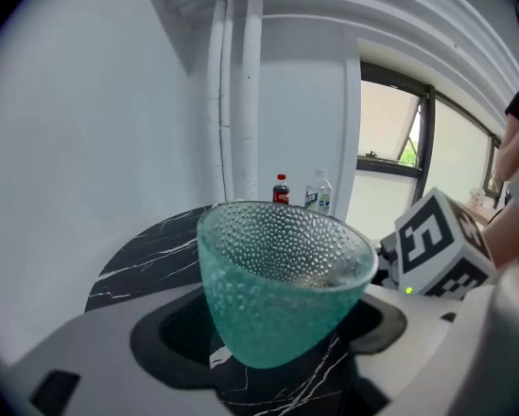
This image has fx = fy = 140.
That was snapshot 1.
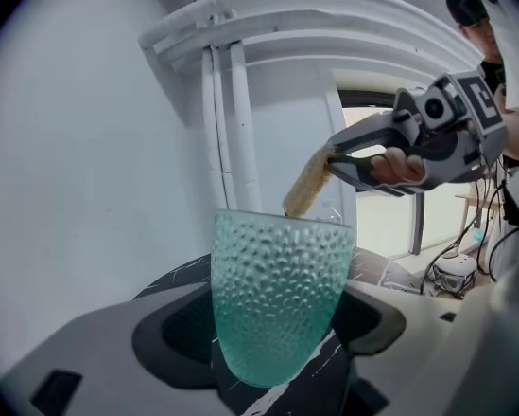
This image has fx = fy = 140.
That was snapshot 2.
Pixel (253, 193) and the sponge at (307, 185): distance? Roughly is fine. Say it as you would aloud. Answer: six hundred nine millimetres
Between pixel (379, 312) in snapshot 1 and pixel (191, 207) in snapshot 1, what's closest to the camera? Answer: pixel (379, 312) in snapshot 1
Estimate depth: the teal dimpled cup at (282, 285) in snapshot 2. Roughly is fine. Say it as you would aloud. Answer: fifty-six millimetres
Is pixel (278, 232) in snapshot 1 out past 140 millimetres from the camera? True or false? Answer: false
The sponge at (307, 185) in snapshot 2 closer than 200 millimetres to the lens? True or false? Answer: true
